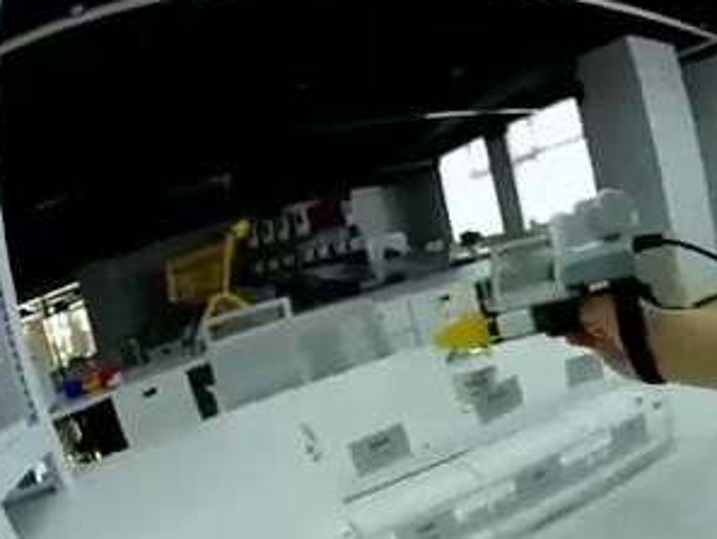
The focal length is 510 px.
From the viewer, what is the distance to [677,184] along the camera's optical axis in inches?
150.95

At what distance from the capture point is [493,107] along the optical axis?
5477mm

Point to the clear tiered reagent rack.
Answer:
[510, 484]

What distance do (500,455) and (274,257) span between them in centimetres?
500.1

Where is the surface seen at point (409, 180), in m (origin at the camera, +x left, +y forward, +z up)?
(-0.548, 5.796, 1.028)

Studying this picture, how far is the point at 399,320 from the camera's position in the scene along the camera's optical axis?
269.3 centimetres

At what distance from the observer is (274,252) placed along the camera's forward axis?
5303 mm

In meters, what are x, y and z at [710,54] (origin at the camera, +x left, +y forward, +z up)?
(-3.486, 4.182, 2.563)

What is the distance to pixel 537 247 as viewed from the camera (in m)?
2.852

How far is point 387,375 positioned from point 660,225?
12.682 ft

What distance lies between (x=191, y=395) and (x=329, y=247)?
3200mm

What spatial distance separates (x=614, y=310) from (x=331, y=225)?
515.5 cm

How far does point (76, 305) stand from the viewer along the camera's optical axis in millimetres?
4674

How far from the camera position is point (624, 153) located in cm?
413.5

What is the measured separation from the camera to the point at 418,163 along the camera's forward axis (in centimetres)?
589.3

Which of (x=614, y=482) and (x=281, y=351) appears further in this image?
(x=281, y=351)

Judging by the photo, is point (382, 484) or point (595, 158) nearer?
point (382, 484)

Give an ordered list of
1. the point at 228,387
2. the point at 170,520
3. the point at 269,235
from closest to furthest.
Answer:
the point at 170,520 < the point at 228,387 < the point at 269,235
